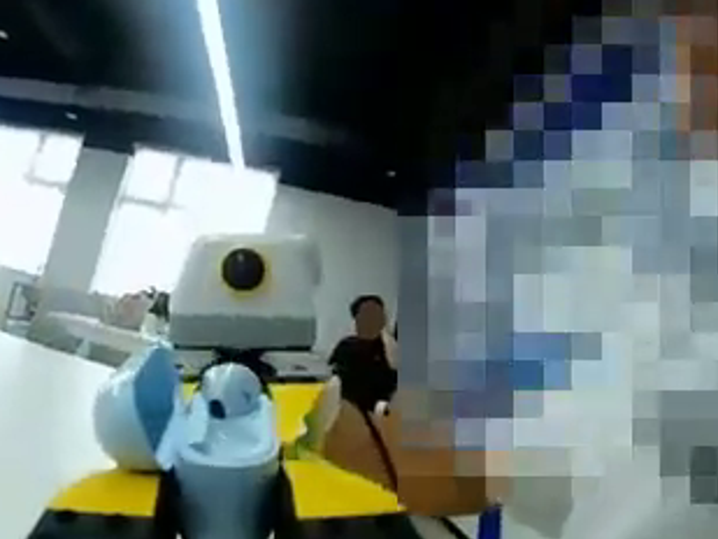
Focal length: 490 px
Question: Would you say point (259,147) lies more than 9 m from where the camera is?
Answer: no

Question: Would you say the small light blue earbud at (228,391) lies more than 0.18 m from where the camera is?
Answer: no

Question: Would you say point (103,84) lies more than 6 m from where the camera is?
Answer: no

